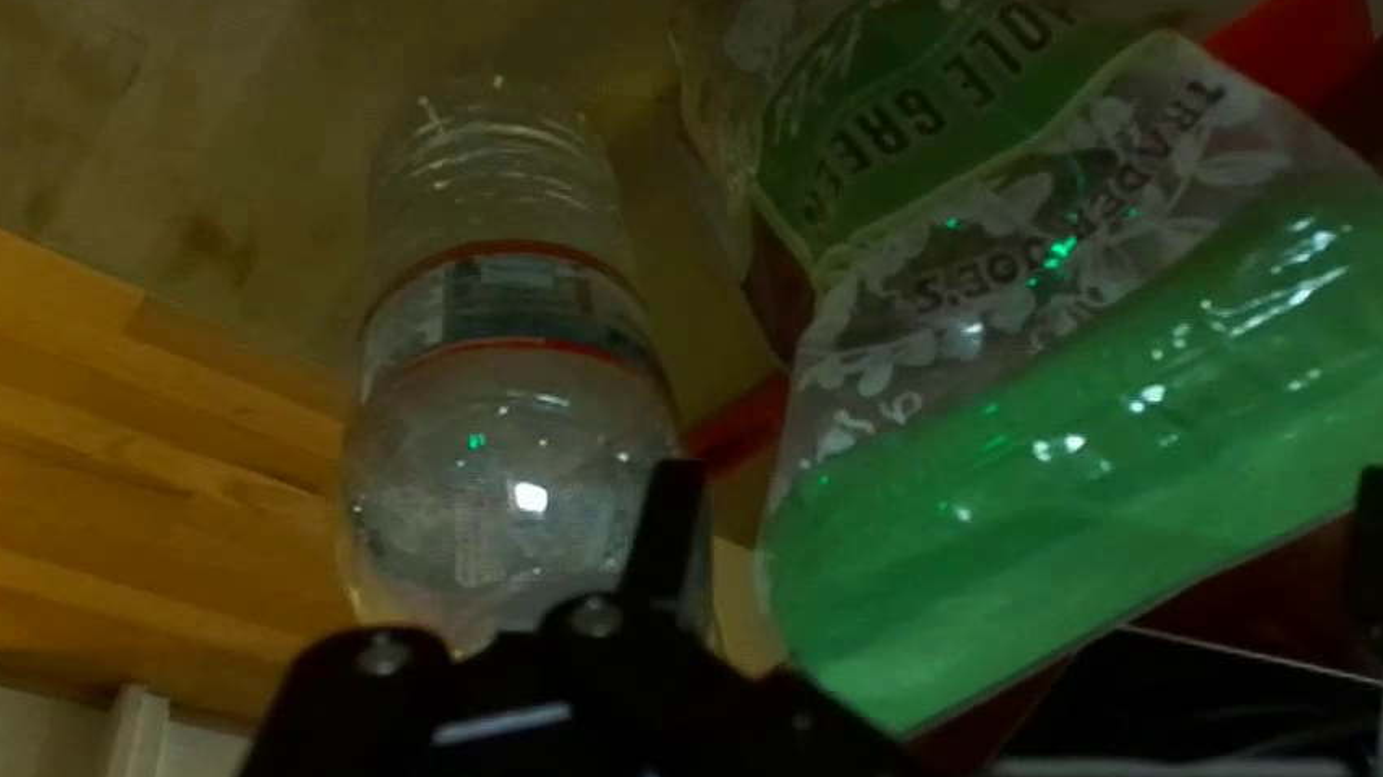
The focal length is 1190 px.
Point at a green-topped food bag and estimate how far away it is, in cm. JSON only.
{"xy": [1119, 316], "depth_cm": 17.7}
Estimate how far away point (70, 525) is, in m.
1.39
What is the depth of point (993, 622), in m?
0.17
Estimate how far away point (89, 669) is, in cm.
150.7
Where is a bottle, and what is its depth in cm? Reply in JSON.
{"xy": [514, 426], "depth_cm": 19.5}
